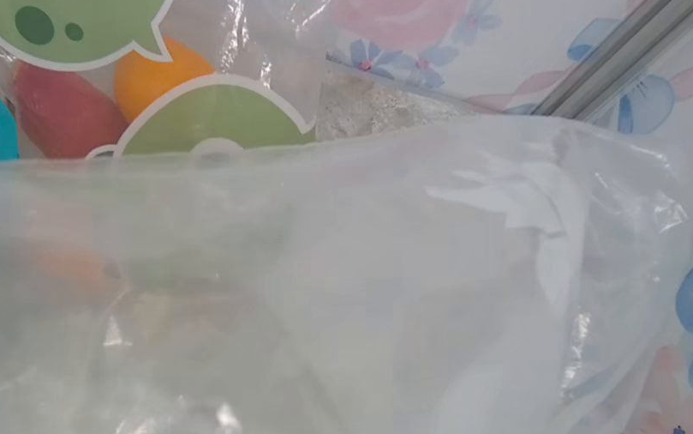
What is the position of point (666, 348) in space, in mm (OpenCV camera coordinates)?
(276, 110, 509)

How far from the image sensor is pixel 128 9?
312 millimetres

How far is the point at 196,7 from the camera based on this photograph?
0.330m

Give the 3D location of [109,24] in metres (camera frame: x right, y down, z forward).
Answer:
(-0.123, -0.089, 0.308)

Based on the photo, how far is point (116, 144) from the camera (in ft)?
1.114

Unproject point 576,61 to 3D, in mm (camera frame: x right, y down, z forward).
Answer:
(232, -141, 647)

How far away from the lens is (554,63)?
64.8 cm

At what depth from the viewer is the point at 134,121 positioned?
0.339 metres

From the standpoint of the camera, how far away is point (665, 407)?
496 millimetres

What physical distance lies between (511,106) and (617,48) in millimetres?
114

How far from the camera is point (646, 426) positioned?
50.6 centimetres

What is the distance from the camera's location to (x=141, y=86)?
332 mm

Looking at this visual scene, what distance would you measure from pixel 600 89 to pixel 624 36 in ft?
0.164

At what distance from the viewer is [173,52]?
0.334 m
